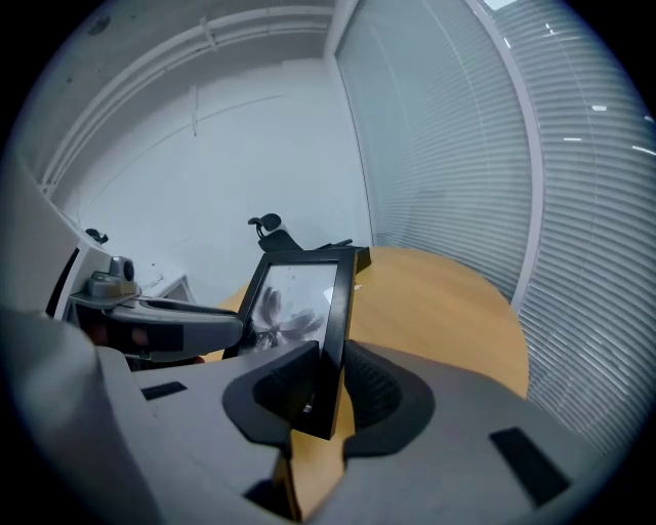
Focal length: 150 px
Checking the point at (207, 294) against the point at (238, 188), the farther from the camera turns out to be the point at (207, 294).
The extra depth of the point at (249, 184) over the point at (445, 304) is 0.90 m.
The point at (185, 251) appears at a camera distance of 1.32 m.
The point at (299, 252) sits 0.15 m from the camera.
